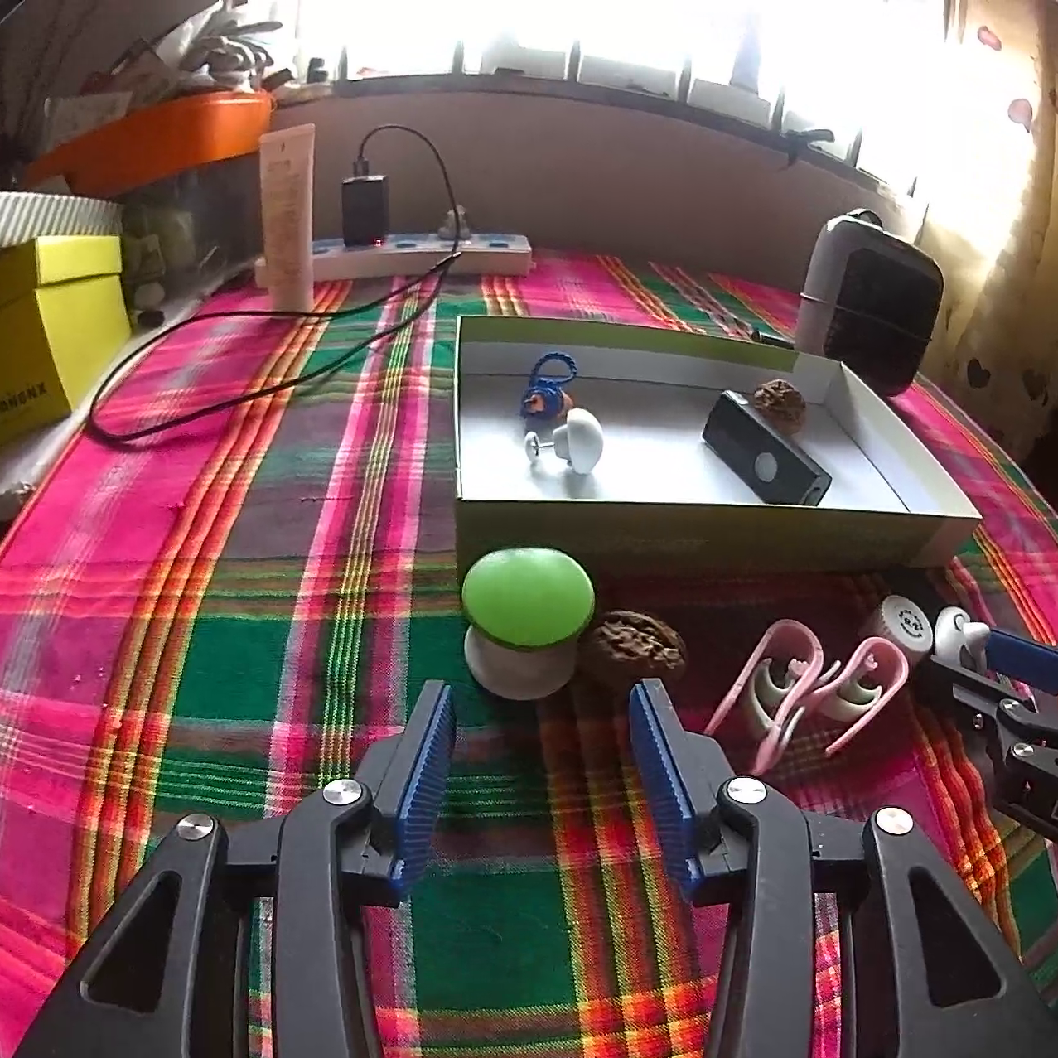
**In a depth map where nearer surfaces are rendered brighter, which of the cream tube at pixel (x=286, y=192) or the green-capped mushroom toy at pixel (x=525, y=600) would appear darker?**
The cream tube

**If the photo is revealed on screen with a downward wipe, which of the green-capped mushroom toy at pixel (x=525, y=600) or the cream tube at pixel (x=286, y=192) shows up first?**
The cream tube

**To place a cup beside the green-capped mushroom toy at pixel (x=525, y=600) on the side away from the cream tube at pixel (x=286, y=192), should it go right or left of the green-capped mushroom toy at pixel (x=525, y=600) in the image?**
Right

